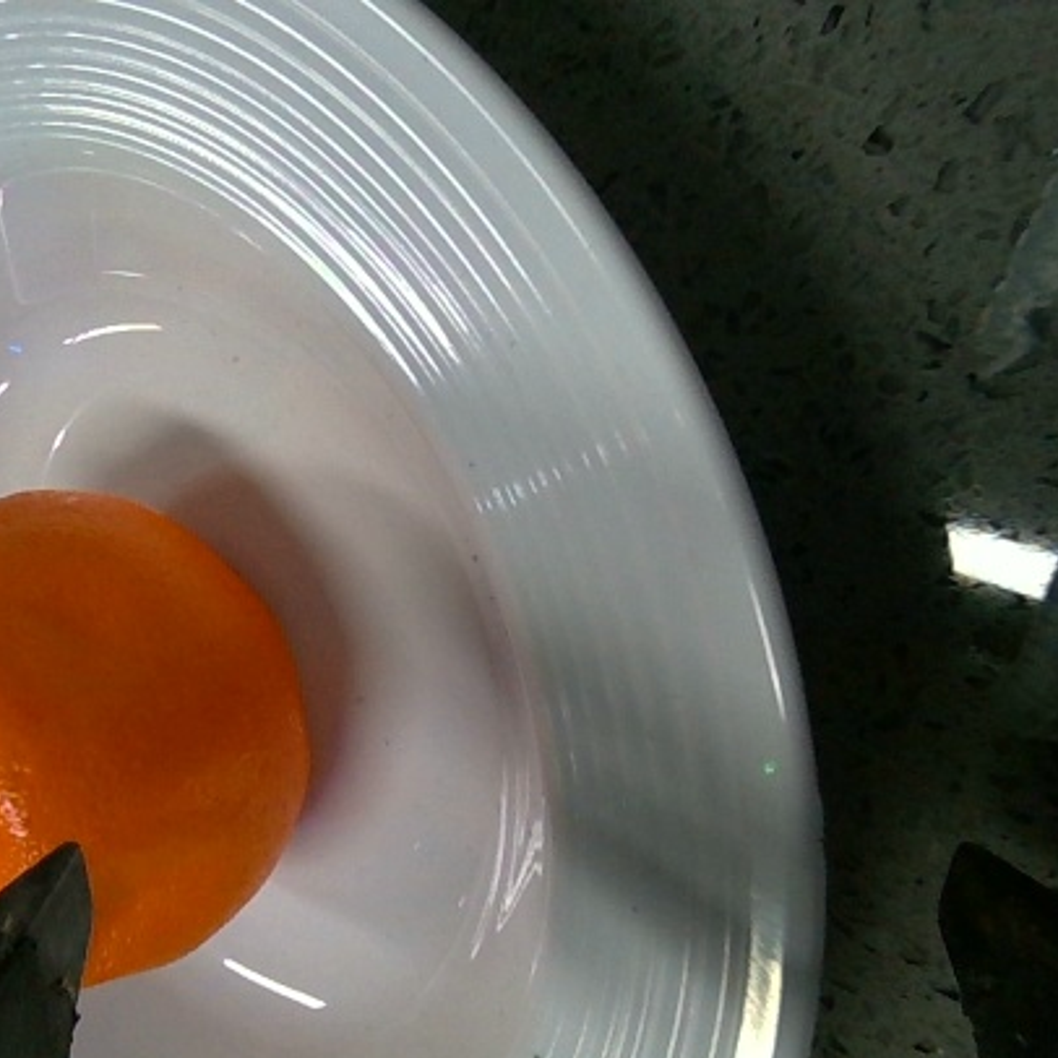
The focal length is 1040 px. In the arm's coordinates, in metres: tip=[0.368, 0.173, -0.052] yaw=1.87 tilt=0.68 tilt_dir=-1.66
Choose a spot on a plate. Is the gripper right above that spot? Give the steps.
Plate: pixel (558, 1056)
Where the gripper would land: (557, 821)
Offset right in the picture ~ 0.001 m
Offset up in the picture ~ -0.031 m
Picture right, in the arm's axes = (cos(yaw), sin(yaw)) = (cos(1.87), sin(1.87)) = (-0.295, 0.956)
Picture up, in the arm's axes = (-sin(yaw), cos(yaw)) = (-0.956, -0.295)
Move = offset right * picture right + offset up * picture up = 0.001 * (-0.295, 0.956) + (-0.031) * (-0.956, -0.295) = (0.029, 0.010) m
New position = tip + move = (0.368, 0.173) + (0.029, 0.010) = (0.397, 0.183) m
Length of the move = sqrt(0.029**2 + 0.010**2) = 0.031 m
Lined up (within 0.02 m)? 0.031 >= 0.02, so no
